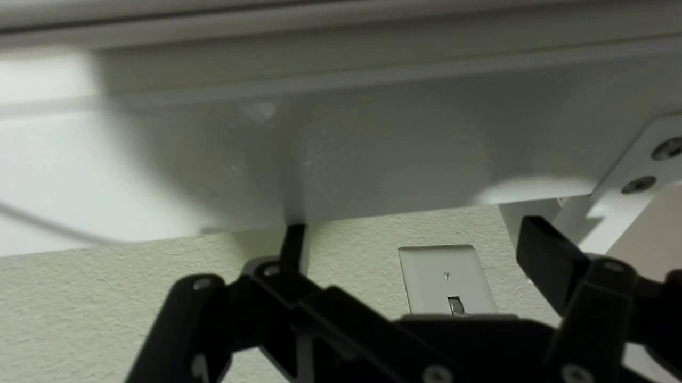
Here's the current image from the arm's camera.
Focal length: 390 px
Query: Tell me the distance from the viewpoint to the spot at pixel (660, 286).
[A] 11.6cm
[B] 6.0cm
Result: [A] 11.6cm
Query: Is the spot at pixel (273, 248) nearer the camera than the spot at pixel (212, 143), or is it the reverse?
[A] the spot at pixel (273, 248)
[B] the spot at pixel (212, 143)
Result: [B] the spot at pixel (212, 143)
Query: camera to the spot at pixel (141, 261) distance pls
[A] 9.1cm
[B] 20.7cm
[C] 13.7cm
[D] 31.2cm
Result: [D] 31.2cm
Query: What's the depth of the spot at pixel (115, 316) in this frame?
[A] 28.5cm
[B] 58.0cm
Result: [A] 28.5cm
